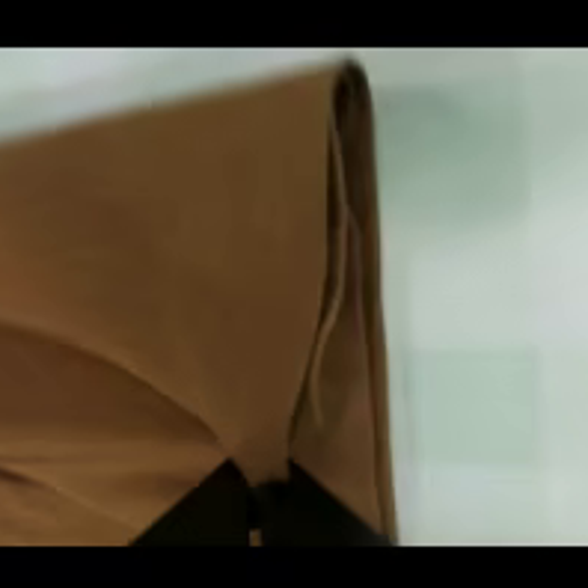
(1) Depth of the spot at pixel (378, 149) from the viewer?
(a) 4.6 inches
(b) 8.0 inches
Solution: b
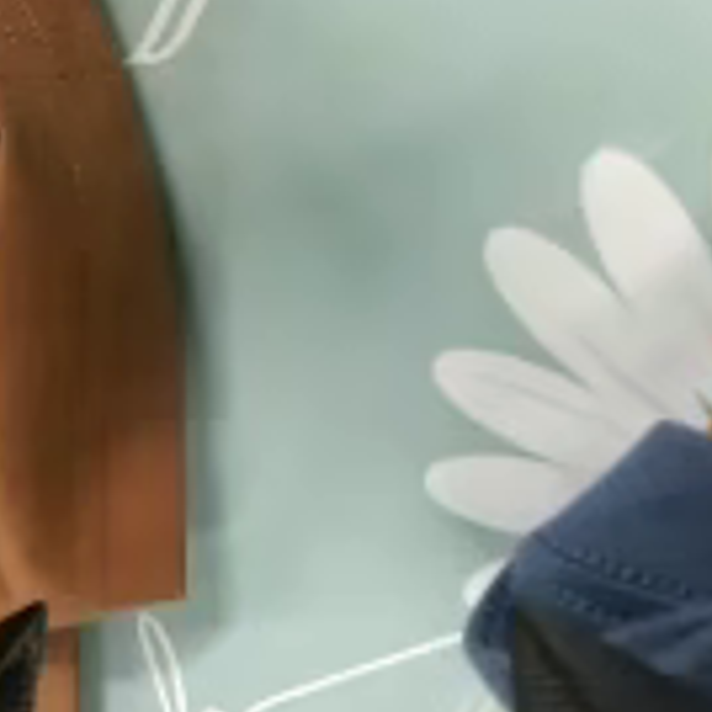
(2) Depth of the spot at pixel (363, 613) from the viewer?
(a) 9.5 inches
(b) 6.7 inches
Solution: a
